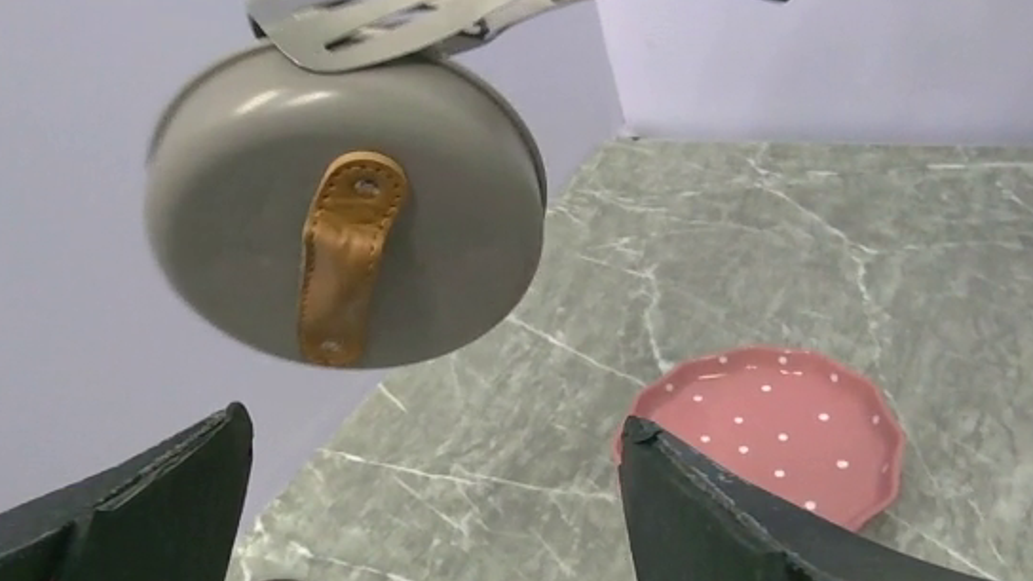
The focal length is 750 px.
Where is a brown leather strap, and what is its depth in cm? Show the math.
Location: (361, 192)
Endpoints: (304, 247), (379, 267)
Size in pixels = sqrt((379 - 304)^2 + (267 - 247)^2) = 78 px
Real size: about 1.8 cm
Depth = focal length * real size / size in pixels = 750 * 1.8 / 78 = 17.3 cm
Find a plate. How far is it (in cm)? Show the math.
Location: (792, 420)
Endpoints: (678, 365), (899, 475)
Size in pixels = sqrt((899 - 678)^2 + (475 - 365)^2) = 247 px
Real size: about 18.1 cm
Depth = focal length * real size / size in pixels = 750 * 18.1 / 247 = 55.0 cm
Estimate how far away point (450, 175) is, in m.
0.168
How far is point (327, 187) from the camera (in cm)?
16.5
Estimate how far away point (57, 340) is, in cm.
54.1
